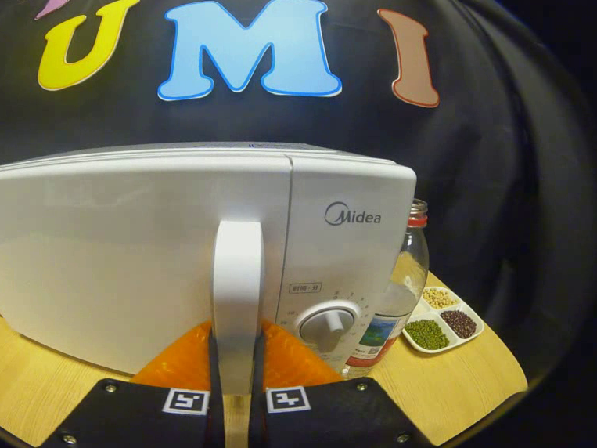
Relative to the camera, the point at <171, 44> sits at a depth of 34.1 centimeters.
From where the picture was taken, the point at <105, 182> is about 9.0 centimeters away.
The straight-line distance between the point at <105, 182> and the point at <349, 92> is 47.1 centimeters.
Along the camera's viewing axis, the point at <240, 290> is 9.5 centimeters out.
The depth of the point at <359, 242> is 12.7 centimeters.
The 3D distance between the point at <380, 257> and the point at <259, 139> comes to 38.0 centimeters.
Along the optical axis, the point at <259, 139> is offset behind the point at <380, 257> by 30.5 centimeters.
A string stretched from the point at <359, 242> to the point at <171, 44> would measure 54.1 centimeters.
